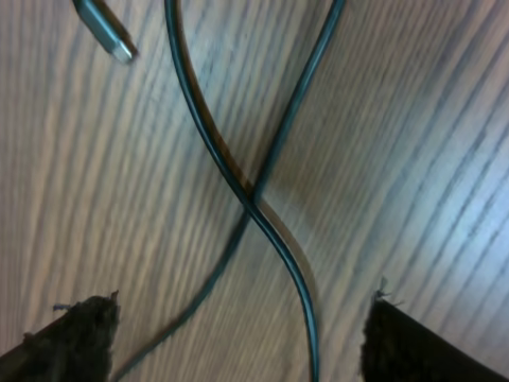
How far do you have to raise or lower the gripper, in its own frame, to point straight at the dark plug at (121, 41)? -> 6.8 cm up
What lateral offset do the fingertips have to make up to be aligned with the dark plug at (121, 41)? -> 5.5 cm to the left
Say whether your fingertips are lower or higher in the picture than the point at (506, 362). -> Higher
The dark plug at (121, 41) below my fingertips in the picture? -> No
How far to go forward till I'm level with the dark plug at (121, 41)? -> Around 9.4 cm
